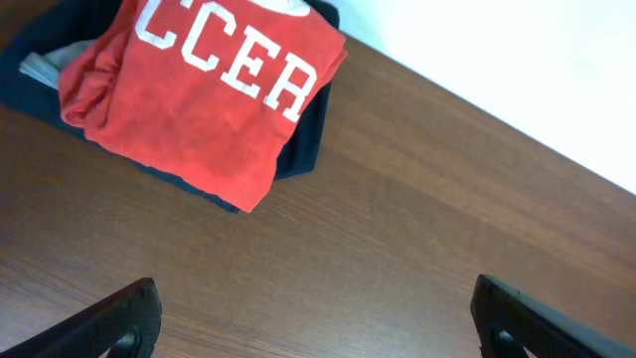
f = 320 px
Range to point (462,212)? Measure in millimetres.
Roughly 444 mm from the viewpoint.
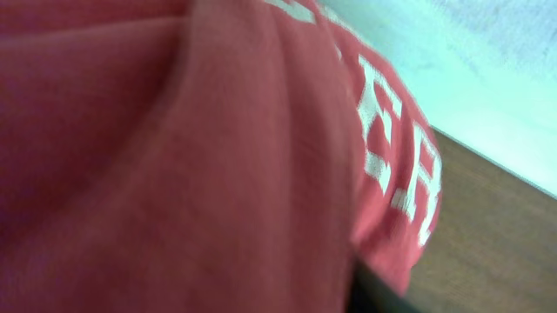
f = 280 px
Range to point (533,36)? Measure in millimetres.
Roughly 164 mm from the viewpoint.
